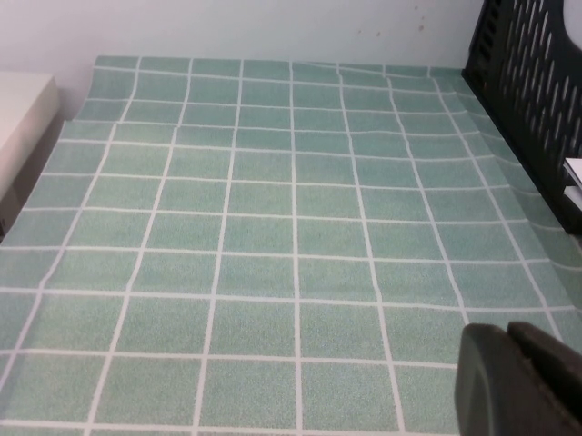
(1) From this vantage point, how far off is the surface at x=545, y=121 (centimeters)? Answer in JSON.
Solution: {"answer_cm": 42.6}
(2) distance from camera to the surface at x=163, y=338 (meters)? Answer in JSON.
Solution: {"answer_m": 0.304}
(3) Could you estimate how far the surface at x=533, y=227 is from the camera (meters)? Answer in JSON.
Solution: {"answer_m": 0.392}
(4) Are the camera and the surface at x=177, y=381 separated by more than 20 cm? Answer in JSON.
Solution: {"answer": true}
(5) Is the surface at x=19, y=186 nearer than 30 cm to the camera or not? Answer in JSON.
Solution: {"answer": false}
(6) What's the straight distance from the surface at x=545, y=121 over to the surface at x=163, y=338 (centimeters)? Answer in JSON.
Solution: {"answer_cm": 32.3}
